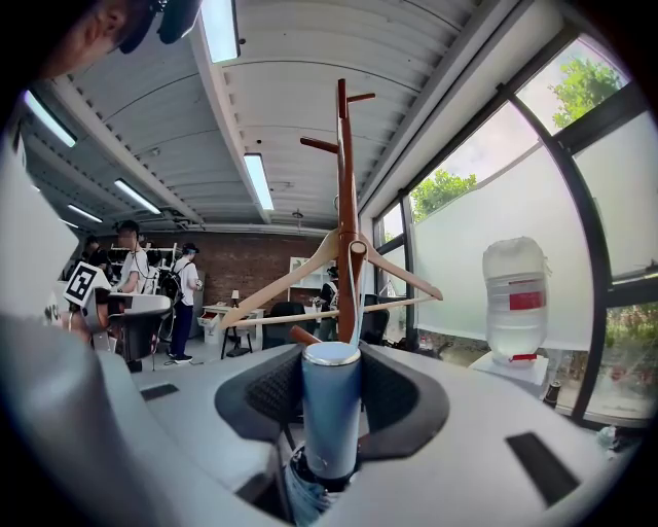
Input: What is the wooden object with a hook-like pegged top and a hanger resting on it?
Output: It is a wooden coat stand.
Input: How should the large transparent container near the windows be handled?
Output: It should be lifted with a firm, steady grip and kept upright, as it may be heavy if it contains liquid.
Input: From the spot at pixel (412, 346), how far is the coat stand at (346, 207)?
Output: 6.3 feet
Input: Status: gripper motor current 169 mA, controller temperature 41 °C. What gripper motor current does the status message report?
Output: The reported gripper motor current is 169 mA.
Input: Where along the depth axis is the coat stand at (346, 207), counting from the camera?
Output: 0.8 feet
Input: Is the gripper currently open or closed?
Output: It appears to be open.
